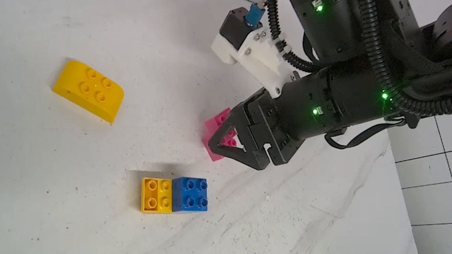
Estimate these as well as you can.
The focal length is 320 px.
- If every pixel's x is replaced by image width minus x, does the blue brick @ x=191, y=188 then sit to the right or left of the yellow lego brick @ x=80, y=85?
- Left.
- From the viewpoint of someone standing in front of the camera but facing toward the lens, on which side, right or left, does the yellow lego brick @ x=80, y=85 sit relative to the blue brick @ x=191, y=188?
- Right.
